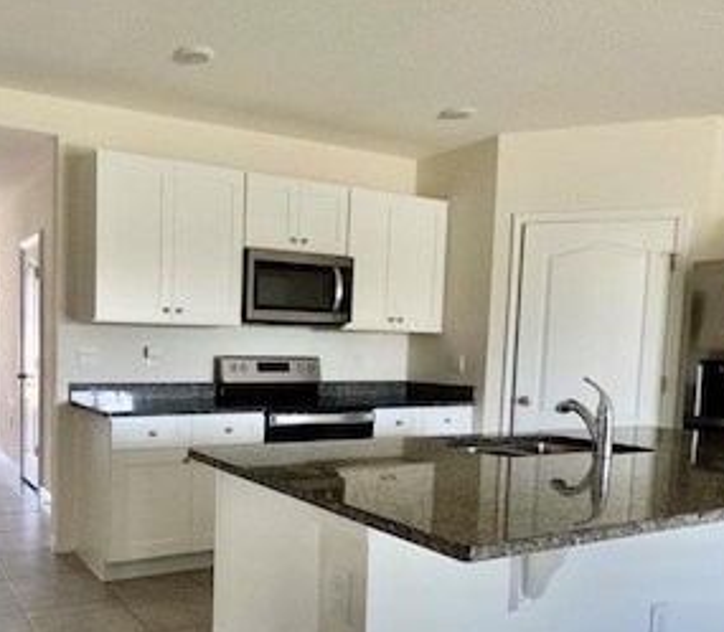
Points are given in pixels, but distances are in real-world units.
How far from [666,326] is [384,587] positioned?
344cm

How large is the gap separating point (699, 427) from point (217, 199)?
9.72 feet

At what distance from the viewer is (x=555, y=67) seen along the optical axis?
366 centimetres

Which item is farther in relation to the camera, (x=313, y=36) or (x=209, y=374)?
(x=209, y=374)

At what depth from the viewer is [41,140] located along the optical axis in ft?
13.1

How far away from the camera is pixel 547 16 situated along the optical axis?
312 centimetres

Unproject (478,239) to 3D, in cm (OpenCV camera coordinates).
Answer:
(65, -44, 471)

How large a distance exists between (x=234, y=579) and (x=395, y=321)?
290cm

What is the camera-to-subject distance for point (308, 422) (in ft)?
12.7

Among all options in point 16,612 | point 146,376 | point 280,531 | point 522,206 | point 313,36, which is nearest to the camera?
point 280,531

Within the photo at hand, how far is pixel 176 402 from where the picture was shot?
12.9 ft

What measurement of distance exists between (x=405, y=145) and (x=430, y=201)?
407 millimetres

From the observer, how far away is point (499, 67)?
3.62 metres

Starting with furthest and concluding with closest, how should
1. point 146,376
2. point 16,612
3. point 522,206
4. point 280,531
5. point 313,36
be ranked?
point 522,206 > point 146,376 > point 313,36 > point 16,612 > point 280,531

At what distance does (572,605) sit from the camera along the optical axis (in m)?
1.89

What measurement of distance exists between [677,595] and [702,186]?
115 inches

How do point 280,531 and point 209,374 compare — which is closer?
point 280,531

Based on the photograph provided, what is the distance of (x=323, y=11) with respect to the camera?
9.58 ft

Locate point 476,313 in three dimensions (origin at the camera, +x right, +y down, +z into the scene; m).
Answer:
(0.65, 0.02, 4.70)

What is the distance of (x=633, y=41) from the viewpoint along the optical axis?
3425 millimetres

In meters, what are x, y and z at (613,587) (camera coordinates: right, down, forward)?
(0.64, 0.74, 1.98)

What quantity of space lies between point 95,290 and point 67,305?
0.39 metres
